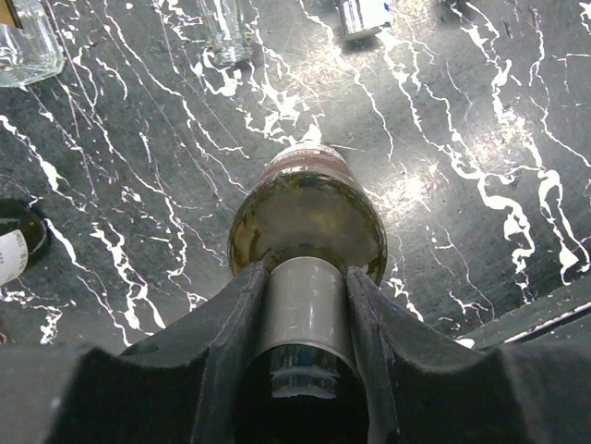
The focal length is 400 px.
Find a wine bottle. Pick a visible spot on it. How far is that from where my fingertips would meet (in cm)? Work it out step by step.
Where the fingertips would meet: at (304, 273), depth ≈ 14.9 cm
Wine bottle: at (306, 213), depth ≈ 16.2 cm
Forward = object depth - fingertip depth = 16.2 - 14.9 = 1.3 cm
Right of the fingertips ≈ 0.0 cm
Down from the fingertips ≈ -2.3 cm
Straight-line distance = √(forward² + right² + down²) = √(1.3² + 0.0² + (-2.3)²) = 2.6 cm
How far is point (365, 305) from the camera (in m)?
0.103
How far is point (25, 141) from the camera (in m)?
0.365
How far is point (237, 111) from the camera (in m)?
0.346
